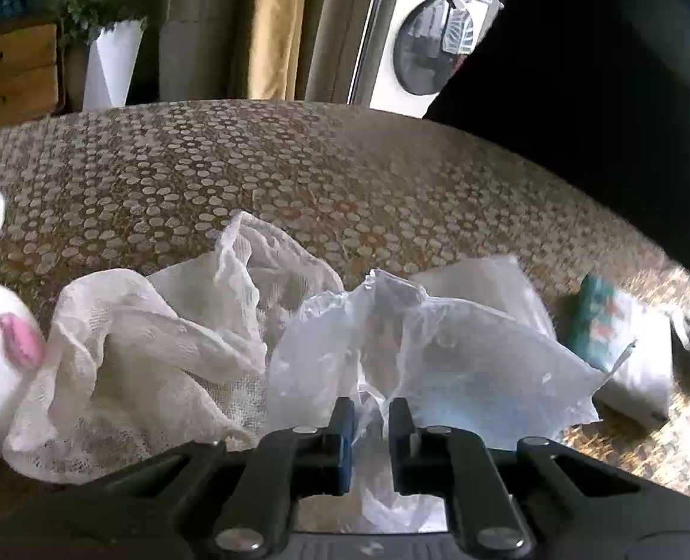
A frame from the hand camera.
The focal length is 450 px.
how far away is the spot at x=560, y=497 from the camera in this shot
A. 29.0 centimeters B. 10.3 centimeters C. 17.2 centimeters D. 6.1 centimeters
D

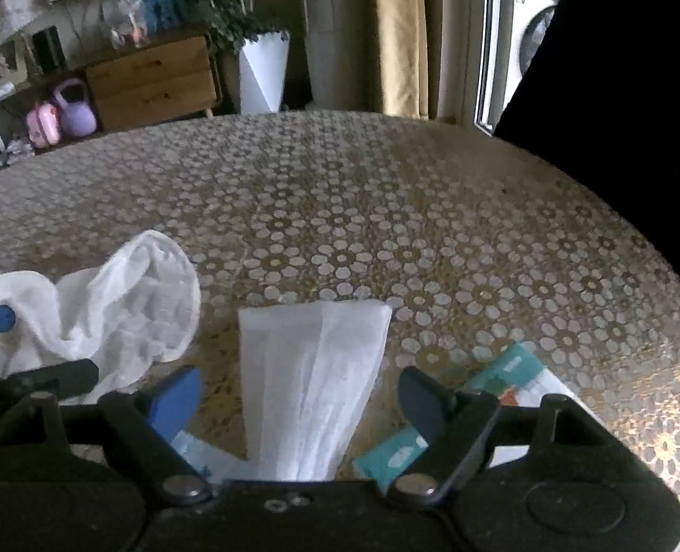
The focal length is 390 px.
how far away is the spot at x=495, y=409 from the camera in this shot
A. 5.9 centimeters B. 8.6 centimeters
B

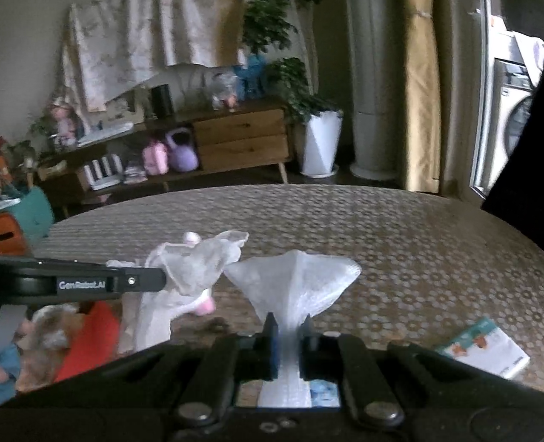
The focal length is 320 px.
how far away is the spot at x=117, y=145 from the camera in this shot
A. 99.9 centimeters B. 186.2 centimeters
B

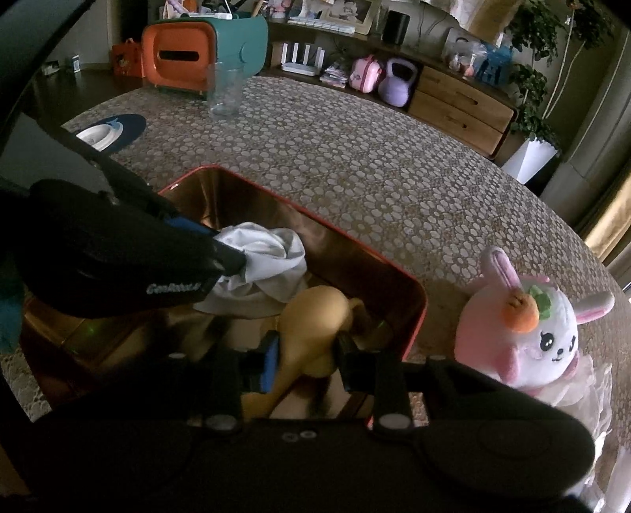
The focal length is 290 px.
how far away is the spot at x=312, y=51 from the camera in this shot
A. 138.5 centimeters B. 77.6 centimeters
A

